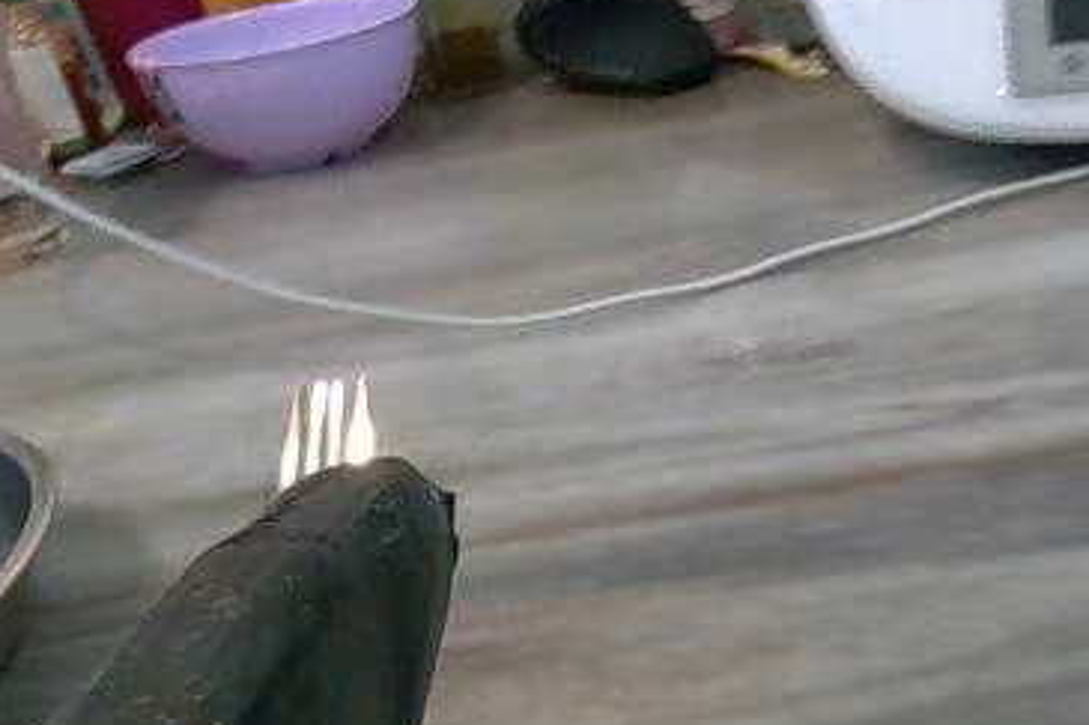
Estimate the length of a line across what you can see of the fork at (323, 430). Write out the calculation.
Physical size ≈ 2.5 cm
Endpoints: (285, 438), (370, 422)
Size in pixels = √((370 - 285)² + (438 - 422)²) = 86 px
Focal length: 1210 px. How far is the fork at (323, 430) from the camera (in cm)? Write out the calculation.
Distance from the camera = focal length · physical size / size in pixels = 1210 · 2.5 / 86 = 35.2 cm
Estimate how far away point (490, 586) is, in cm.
27.3
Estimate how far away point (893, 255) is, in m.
0.406
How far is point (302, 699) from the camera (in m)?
0.070
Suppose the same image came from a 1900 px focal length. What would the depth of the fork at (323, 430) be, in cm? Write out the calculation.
Distance from the camera = focal length · physical size / size in pixels = 1900 · 2.5 / 86 = 55.2 cm
